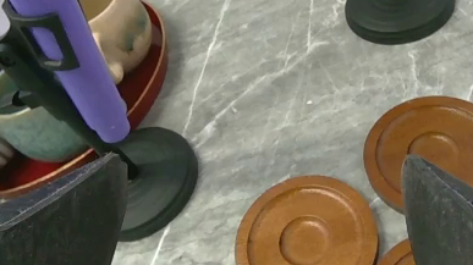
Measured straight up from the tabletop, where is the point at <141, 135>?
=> The point at <141, 135> is 1.7 cm above the tabletop.
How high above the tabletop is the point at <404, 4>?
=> Measured up from the tabletop, the point at <404, 4> is at 1.6 cm.
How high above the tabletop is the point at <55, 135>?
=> Relative to the tabletop, the height of the point at <55, 135> is 5.3 cm.
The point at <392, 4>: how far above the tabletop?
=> The point at <392, 4> is 1.5 cm above the tabletop.
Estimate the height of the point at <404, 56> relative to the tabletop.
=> Relative to the tabletop, the height of the point at <404, 56> is 0.0 cm.
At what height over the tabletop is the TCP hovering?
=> The tool tip's height over the tabletop is 22.3 cm.
